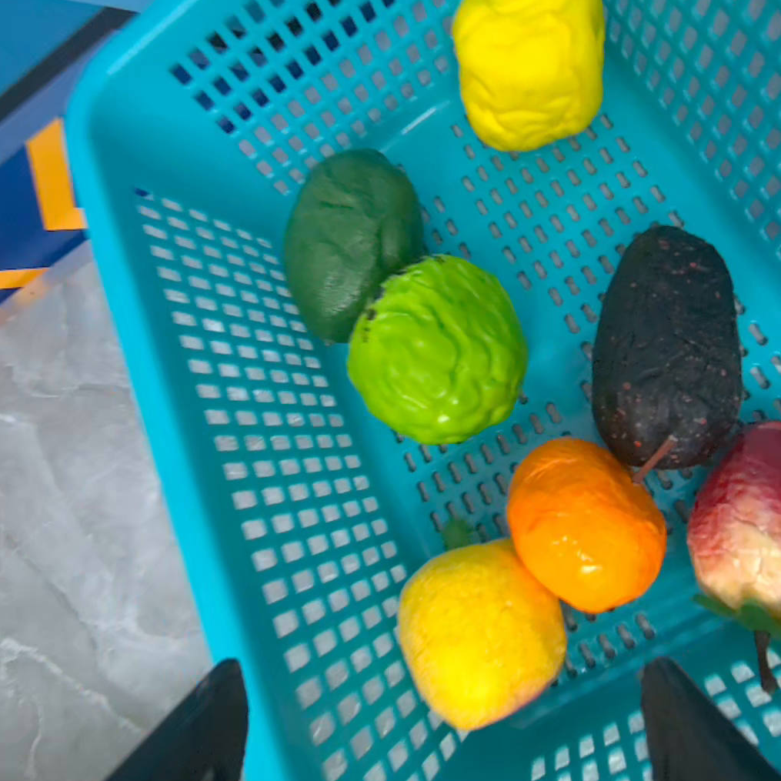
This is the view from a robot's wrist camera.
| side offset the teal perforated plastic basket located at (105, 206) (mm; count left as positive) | 137 |
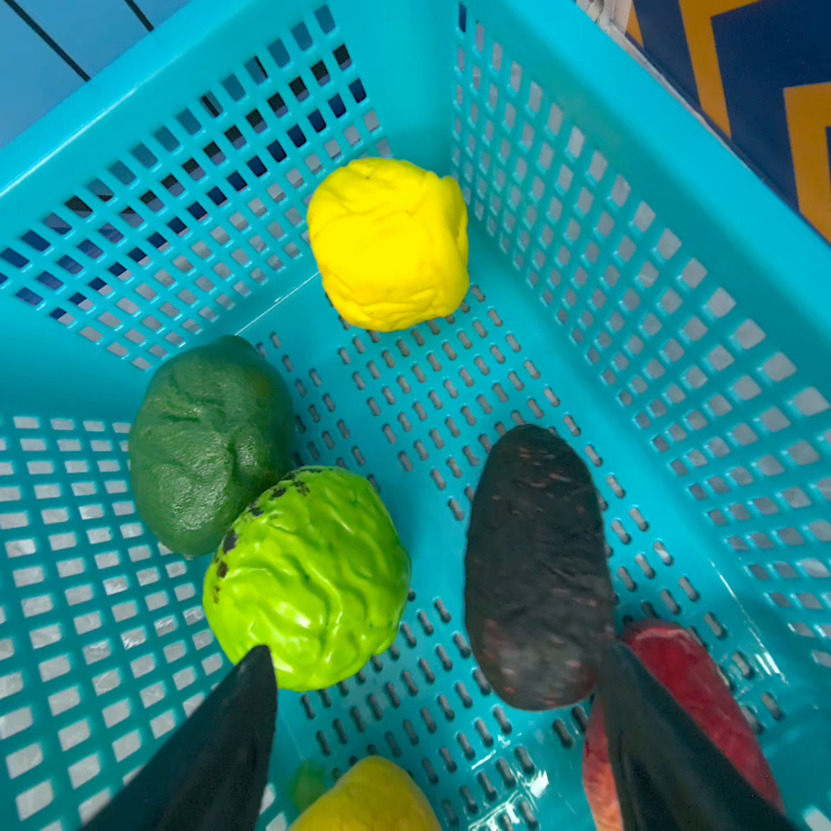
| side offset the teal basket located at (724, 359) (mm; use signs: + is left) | -84 |
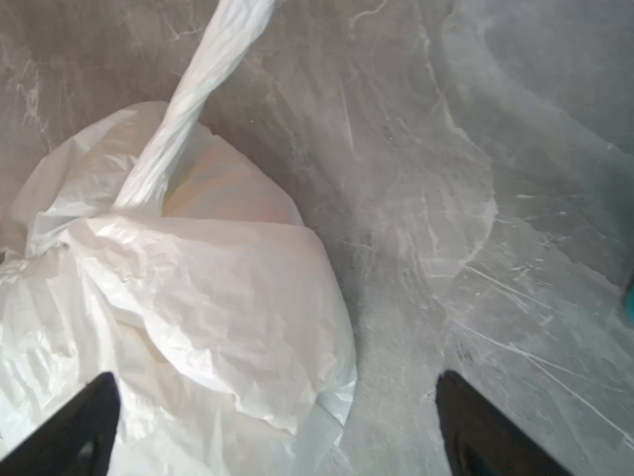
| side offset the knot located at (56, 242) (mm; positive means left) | 107 |
